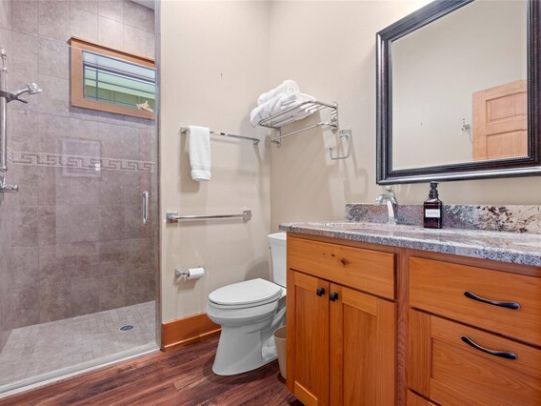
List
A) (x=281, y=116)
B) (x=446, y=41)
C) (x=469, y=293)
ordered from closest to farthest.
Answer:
(x=469, y=293), (x=446, y=41), (x=281, y=116)

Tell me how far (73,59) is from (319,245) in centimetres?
252

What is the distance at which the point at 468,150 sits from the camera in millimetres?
1177

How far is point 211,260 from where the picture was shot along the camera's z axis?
80.5 inches

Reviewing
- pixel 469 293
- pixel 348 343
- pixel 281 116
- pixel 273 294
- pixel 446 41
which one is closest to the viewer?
pixel 469 293

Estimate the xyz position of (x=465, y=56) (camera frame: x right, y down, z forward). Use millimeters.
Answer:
(848, -636, 1203)

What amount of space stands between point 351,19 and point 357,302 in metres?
1.63

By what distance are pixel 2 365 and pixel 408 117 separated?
2633 mm

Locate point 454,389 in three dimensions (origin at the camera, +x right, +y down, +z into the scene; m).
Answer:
(0.48, 0.49, 0.73)

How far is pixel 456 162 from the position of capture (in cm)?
121

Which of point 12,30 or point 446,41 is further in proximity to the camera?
point 12,30

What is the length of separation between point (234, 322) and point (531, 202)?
4.62 ft

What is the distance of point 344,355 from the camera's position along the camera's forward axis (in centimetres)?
101

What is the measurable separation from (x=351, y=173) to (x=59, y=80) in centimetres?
238

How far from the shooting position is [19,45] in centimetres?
205

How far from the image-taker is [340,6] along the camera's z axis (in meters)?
1.74

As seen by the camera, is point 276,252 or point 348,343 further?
point 276,252

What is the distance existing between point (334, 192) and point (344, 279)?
848mm

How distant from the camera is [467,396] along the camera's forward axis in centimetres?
70

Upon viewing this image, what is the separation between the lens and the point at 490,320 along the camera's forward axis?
655 mm

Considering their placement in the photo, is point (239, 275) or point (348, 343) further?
point (239, 275)

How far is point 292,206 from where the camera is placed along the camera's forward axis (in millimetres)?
2126

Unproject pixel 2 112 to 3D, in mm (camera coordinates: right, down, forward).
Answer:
(-1664, -558, 1705)
